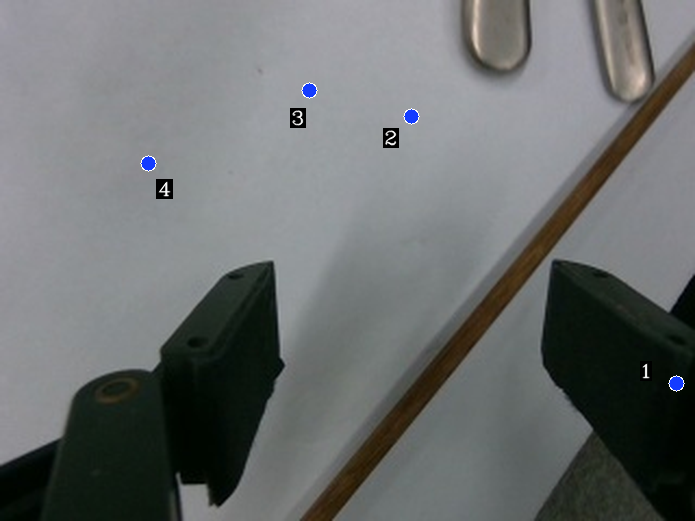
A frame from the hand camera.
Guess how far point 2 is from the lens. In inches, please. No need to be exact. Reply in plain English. Point 2 appears at a camera distance of 5 inches.
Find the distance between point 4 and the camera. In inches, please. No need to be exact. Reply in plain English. The distance from the camera to point 4 is 5 inches.
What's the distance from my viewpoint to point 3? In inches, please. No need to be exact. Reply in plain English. The image puts point 3 at a depth of 5 inches.
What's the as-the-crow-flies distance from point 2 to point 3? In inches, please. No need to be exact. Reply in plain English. The estimated distance from point 3 to point 2 is 1 inch.
